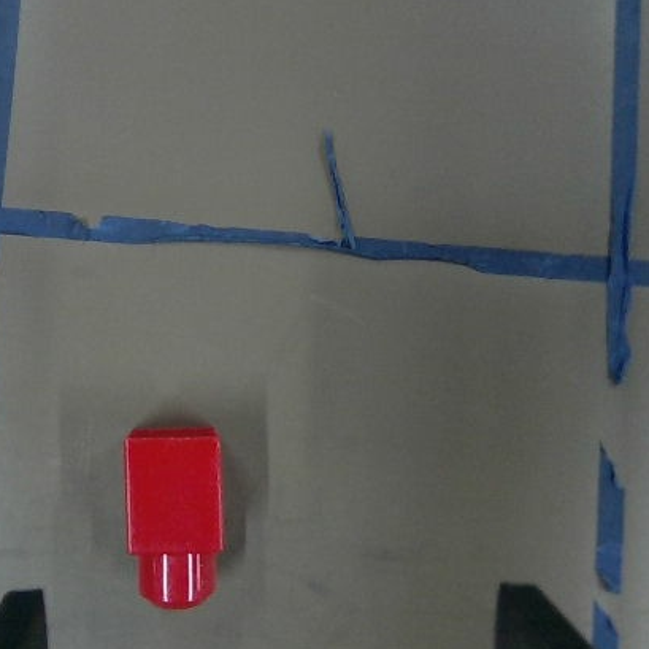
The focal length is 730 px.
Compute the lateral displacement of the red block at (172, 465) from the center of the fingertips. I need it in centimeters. 2.6 centimeters left
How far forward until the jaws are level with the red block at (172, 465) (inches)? 3.1 inches
